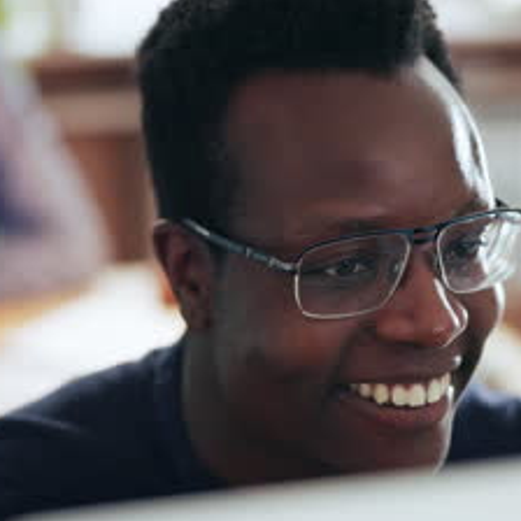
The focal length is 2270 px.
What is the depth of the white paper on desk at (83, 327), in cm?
152.6
